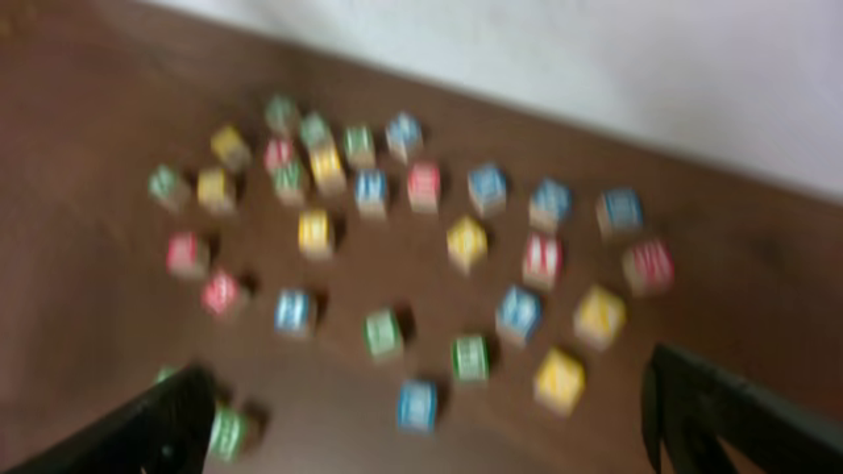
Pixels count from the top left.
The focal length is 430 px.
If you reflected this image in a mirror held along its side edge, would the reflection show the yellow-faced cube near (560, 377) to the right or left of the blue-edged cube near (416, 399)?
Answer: left
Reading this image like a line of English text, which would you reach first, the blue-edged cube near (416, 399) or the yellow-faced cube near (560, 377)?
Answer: the blue-edged cube
